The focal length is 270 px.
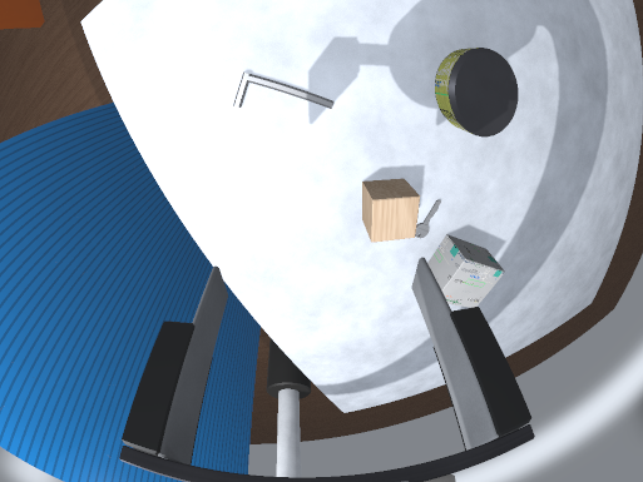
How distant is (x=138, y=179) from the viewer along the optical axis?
56.8 cm

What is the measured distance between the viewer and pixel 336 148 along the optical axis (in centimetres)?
23.9

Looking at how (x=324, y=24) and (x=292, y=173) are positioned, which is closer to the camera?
(x=324, y=24)

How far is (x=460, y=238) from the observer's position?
31.2 centimetres

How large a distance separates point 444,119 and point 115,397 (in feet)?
2.090

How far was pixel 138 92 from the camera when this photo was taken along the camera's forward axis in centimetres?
18.5

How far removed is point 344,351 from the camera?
1.409 ft

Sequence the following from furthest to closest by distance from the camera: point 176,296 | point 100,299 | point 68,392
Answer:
point 176,296
point 100,299
point 68,392

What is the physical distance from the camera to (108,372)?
12.95 inches

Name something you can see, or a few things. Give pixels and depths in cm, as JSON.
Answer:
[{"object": "can", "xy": [476, 90], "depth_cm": 17.9}, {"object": "hex key", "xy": [278, 88], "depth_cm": 19.8}, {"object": "block", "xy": [390, 209], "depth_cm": 23.0}, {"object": "box", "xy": [464, 271], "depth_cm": 27.3}]

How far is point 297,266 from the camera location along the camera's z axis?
315 mm

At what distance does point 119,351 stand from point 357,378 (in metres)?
0.474

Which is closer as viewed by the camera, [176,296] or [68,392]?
[68,392]

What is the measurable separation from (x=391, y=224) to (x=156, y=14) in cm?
29.9

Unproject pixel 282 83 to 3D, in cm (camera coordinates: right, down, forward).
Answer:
(-3.3, -13.6, 20.1)

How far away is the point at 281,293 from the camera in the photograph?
1.114ft

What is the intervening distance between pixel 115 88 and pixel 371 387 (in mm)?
674

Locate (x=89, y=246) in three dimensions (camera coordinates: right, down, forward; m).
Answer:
(-0.444, 0.016, 0.378)
